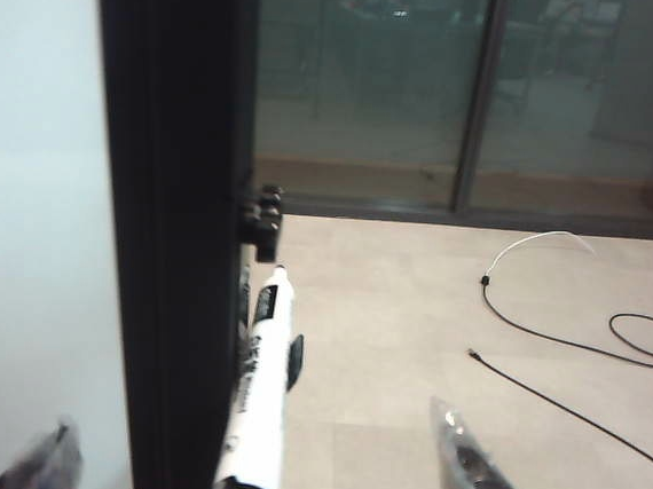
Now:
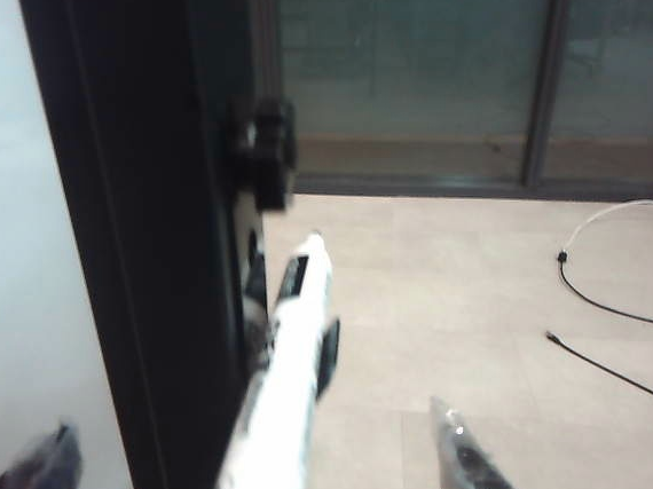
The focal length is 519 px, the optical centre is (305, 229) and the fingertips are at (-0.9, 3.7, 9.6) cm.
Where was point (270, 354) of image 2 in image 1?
[255, 359]
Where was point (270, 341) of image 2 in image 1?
[254, 350]
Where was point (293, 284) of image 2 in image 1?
[267, 308]
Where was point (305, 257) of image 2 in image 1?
[274, 286]
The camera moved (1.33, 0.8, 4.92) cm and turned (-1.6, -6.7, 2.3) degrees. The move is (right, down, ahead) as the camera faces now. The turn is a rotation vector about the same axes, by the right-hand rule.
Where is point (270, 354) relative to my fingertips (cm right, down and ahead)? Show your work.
Same point in image 1: (255, 359)
Lens distortion: small
Corrected for the turn = (255, 359) rotated by (1.6, 6.7, -2.3) degrees = (321, 344)
Shift in x = 321 - 270 = 51 px
Pixels from centre = 321 - 305 = 16 px
Depth = (focal length · move right - pixels from centre · move ahead) / shift = (519 · 1.33 - 16 · 4.92) / 51 = (690.27 - 78.72) / 51 = 611.55 / 51 = 12.0 cm
Right of the camera = (x - centre x) · depth / focal length = (270 - 305) · 12.0 / 519 = -0.8 cm
Down from the camera = (y - centre y) · depth / focal length = (354 - 229) · 12.0 / 519 = 2.9 cm
Offset = (right, down, depth) - fingertips = (-0.8, 2.9, 12.0) - (-0.9, 3.7, 9.6) = (0.1, -0.8, 2.4) cm
Between the fingers? no
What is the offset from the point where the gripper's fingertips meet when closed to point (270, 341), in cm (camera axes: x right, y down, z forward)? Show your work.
Same point in image 1: (254, 350)
Lens distortion: small
Corrected for the turn = (254, 350) rotated by (1.6, 6.7, -2.3) degrees = (320, 335)
Shift in x = 320 - 270 = 50 px
Pixels from centre = 320 - 305 = 15 px
Depth = (focal length · move right - pixels from centre · move ahead) / shift = (519 · 1.33 - 15 · 4.92) / 50 = (690.27 - 73.8) / 50 = 616.47 / 50 = 12.3 cm
Right of the camera = (x - centre x) · depth / focal length = (270 - 305) · 12.3 / 519 = -0.8 cm
Down from the camera = (y - centre y) · depth / focal length = (341 - 229) · 12.3 / 519 = 2.7 cm
Offset = (right, down, depth) - fingertips = (-0.8, 2.7, 12.3) - (-0.9, 3.7, 9.6) = (0.1, -1.0, 2.7) cm
Between the fingers? no
